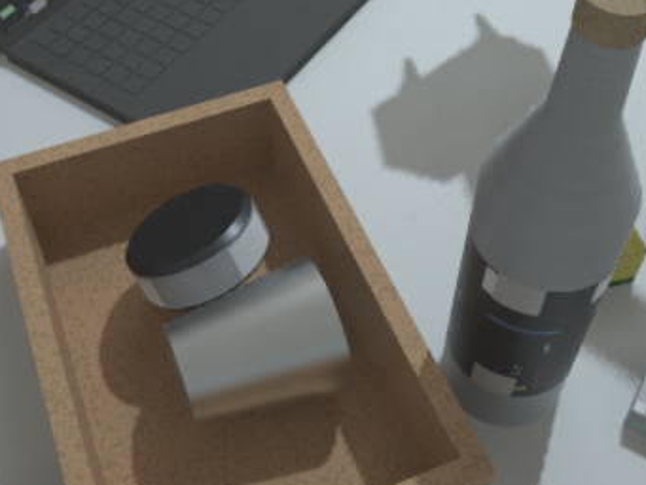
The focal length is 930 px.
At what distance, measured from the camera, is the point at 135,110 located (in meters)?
0.702

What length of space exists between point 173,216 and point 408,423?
189mm

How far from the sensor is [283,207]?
66.0 centimetres

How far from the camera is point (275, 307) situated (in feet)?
1.700

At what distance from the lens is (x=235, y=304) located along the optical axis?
0.525 m

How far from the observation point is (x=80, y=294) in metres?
0.618

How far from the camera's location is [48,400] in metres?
0.495

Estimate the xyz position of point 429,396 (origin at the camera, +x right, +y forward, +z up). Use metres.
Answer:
(0.056, 0.496, -0.081)

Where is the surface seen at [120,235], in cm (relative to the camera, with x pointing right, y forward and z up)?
(-14.1, 64.5, 0.5)

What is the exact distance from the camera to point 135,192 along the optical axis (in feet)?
2.111

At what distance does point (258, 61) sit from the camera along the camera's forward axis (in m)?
0.734

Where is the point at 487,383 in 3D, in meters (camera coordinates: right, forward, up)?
(0.093, 0.531, -0.079)

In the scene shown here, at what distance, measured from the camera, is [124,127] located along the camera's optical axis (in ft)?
1.992
